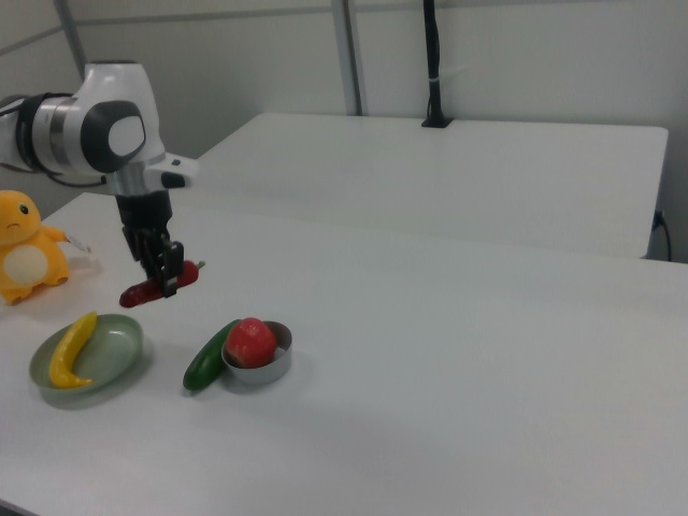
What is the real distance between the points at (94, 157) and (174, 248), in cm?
19.9
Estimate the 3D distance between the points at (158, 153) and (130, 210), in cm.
9.2
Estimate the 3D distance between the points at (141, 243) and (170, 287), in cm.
8.1
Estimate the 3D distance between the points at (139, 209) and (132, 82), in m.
0.180
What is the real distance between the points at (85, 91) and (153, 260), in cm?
27.3
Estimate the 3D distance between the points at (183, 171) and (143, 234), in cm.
13.6
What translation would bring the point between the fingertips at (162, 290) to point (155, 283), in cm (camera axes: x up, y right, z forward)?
1.2, -1.5, 0.9
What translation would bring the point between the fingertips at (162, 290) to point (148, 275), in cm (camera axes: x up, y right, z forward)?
2.4, -2.1, -0.3
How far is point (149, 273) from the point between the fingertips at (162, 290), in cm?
3.4
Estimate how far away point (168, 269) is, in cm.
97.8
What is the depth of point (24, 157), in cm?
83.2
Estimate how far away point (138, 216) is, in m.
0.949
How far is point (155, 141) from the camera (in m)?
0.925
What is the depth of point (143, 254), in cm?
102.2
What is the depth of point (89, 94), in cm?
82.6
